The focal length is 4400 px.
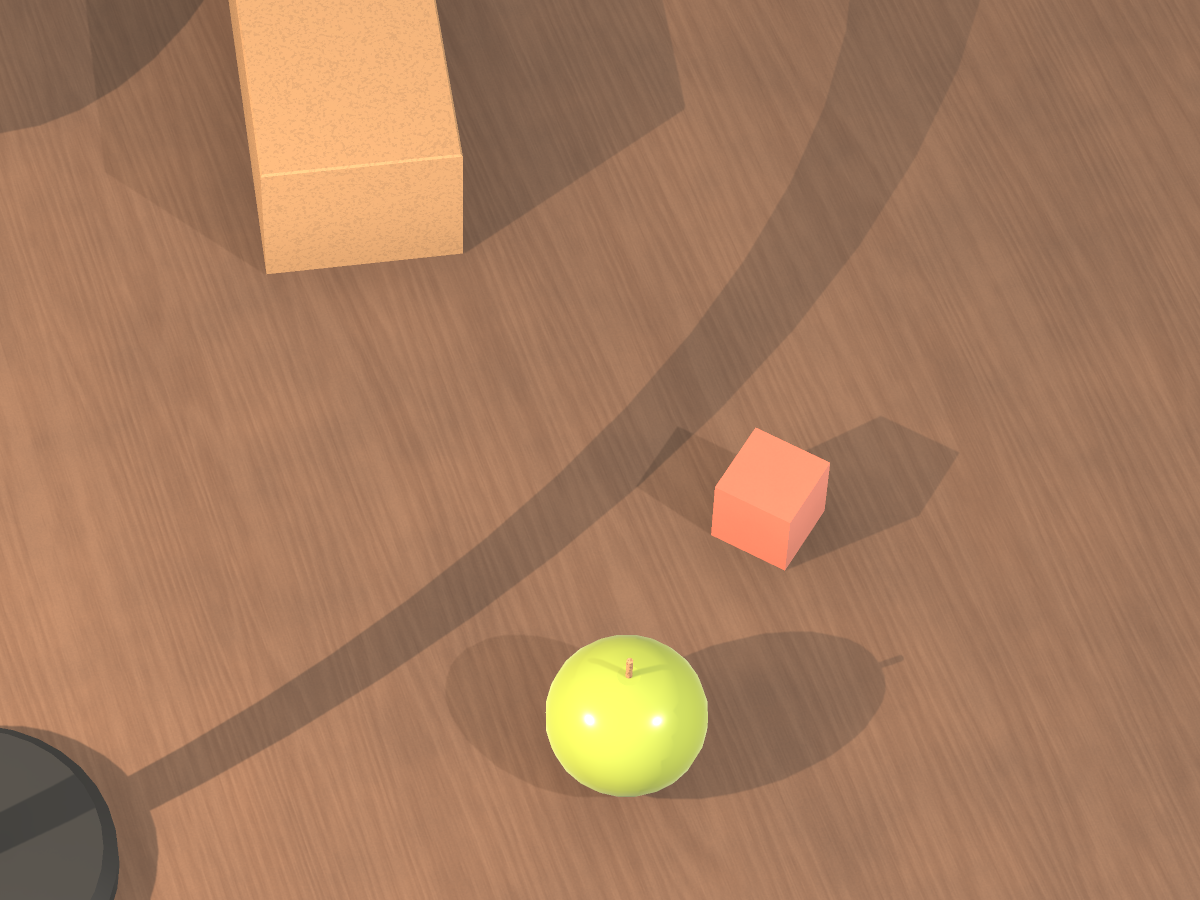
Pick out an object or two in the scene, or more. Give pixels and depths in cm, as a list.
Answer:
- block (770,498): 167.8 cm

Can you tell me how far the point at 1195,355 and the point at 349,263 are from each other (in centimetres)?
34.2

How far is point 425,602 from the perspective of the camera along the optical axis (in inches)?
66.38

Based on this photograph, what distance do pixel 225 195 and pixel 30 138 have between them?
0.086 metres

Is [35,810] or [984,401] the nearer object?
[35,810]

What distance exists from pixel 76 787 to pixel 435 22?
14.07 inches

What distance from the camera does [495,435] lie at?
5.683ft

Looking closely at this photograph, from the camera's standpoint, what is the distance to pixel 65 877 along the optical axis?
5.224 ft

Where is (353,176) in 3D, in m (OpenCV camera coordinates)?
(-0.097, -0.108, 1.732)

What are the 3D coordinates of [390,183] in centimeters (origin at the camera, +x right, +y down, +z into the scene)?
(-8.3, -10.5, 173.9)

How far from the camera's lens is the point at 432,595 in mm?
1688

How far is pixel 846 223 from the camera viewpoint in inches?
70.78

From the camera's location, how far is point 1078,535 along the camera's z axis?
5.616 feet

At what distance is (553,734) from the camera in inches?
63.56

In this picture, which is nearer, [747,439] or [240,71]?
[747,439]

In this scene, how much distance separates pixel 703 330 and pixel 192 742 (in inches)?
10.86

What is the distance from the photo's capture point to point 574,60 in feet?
6.050
